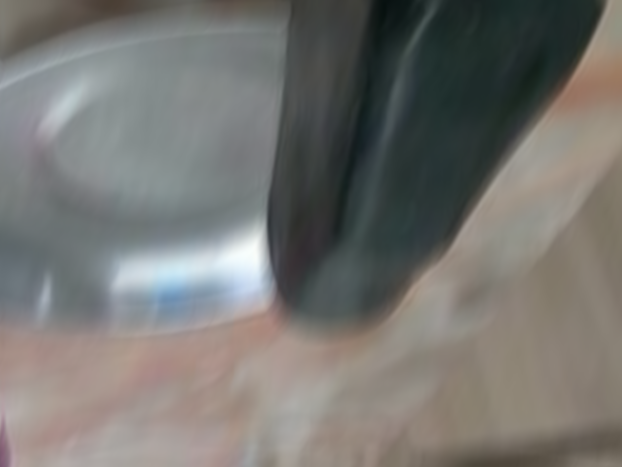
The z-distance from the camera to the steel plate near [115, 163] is 0.338 m.
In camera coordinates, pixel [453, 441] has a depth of 1.079 m.
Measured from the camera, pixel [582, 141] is 0.412 m away.
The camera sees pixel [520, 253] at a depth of 0.504 m.
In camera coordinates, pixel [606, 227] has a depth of 1.249 m.
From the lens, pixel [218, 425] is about 0.681 m away.
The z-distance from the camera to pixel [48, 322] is 0.372 m.
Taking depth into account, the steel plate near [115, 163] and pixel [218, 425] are 0.379 m apart.
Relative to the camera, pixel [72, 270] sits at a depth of 0.376 m.
